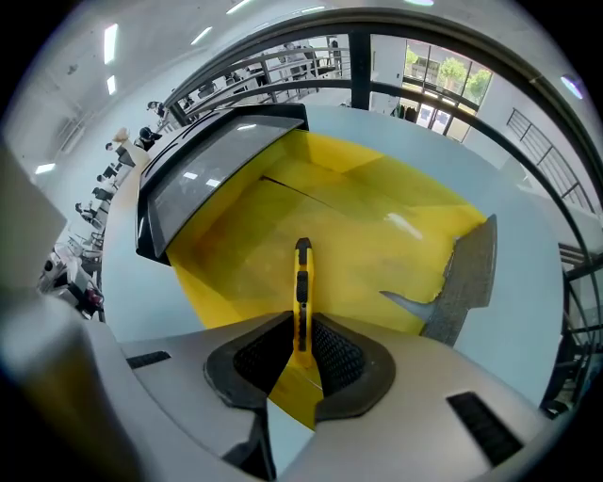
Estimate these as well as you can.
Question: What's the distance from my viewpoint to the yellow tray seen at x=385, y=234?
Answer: In camera coordinates, the yellow tray seen at x=385, y=234 has a depth of 12.3 centimetres.

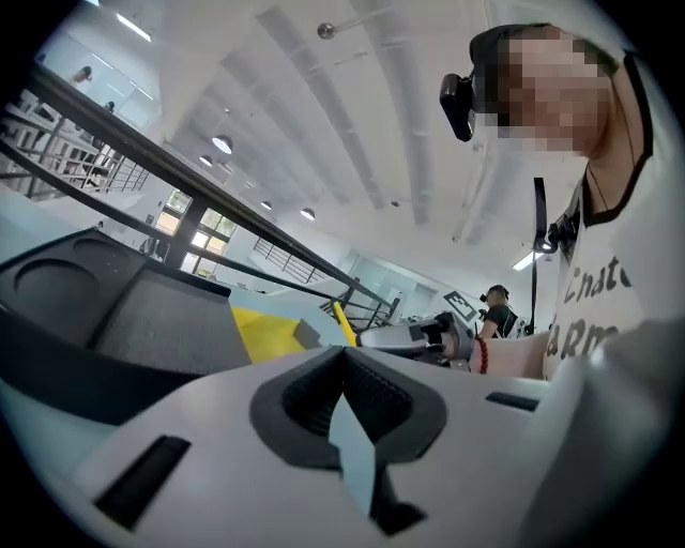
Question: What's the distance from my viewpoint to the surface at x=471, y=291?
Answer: In camera coordinates, the surface at x=471, y=291 has a depth of 354.1 centimetres.

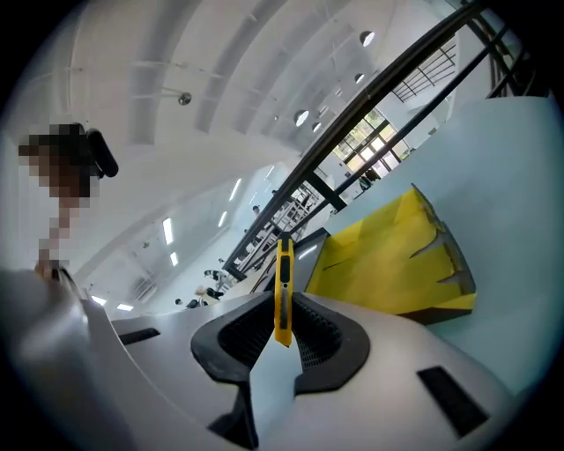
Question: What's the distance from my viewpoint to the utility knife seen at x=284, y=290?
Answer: In camera coordinates, the utility knife seen at x=284, y=290 has a depth of 10.3 centimetres.

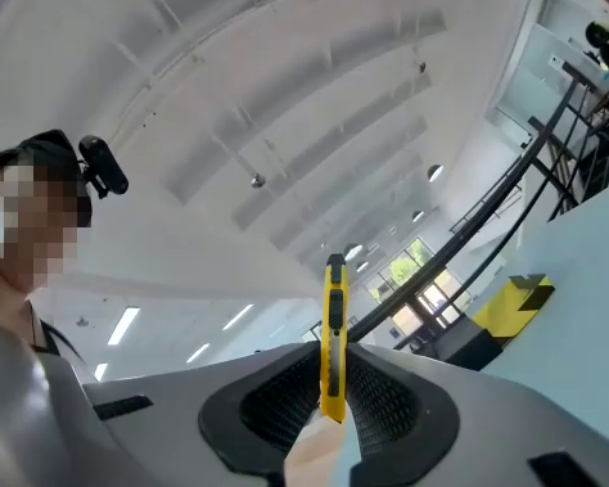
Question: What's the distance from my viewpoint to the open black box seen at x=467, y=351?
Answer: In camera coordinates, the open black box seen at x=467, y=351 has a depth of 31.6 centimetres.

